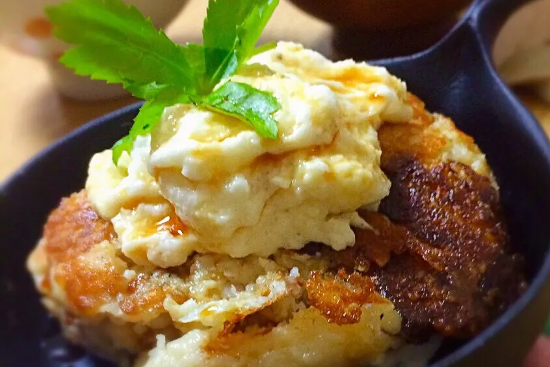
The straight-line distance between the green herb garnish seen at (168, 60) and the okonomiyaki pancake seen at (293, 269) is 2.3 inches.
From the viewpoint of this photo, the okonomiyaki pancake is 9.7 inches away.
